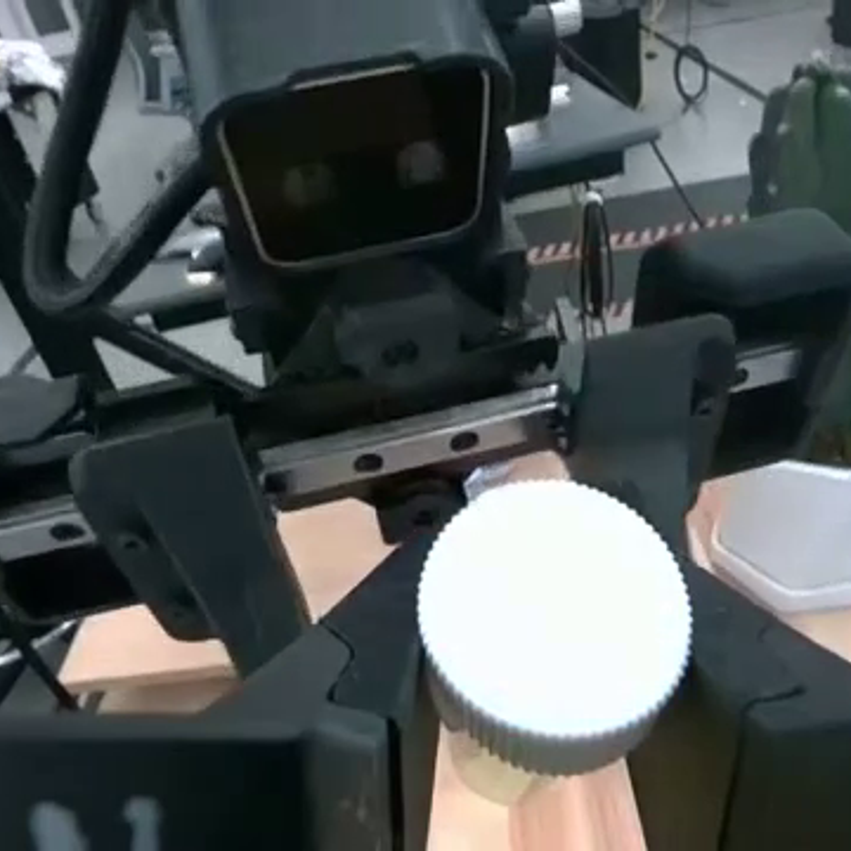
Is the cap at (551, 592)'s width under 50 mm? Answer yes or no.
Yes.

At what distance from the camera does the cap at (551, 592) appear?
71 mm.

